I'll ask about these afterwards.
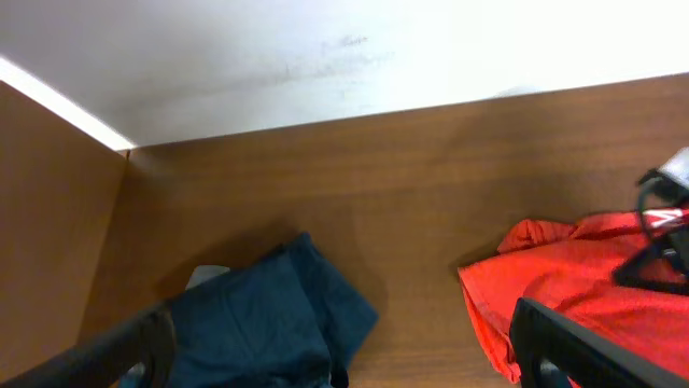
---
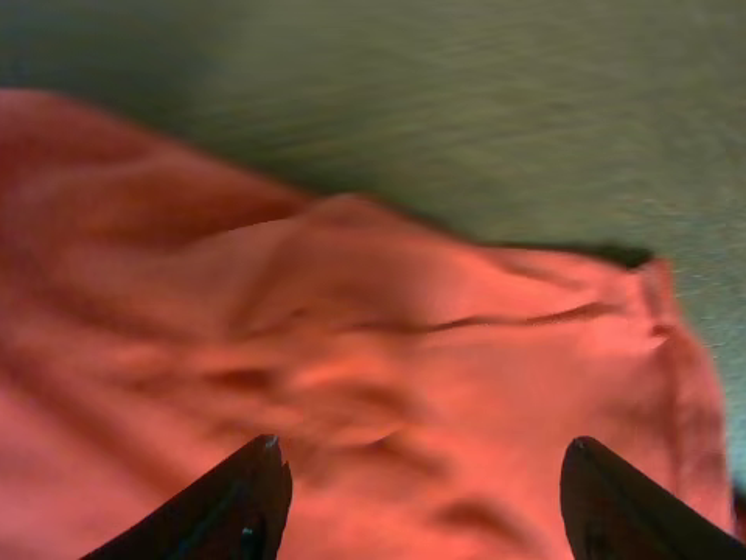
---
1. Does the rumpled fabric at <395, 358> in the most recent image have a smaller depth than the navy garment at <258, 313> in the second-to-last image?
Yep
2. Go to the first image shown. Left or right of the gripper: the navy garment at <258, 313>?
Left
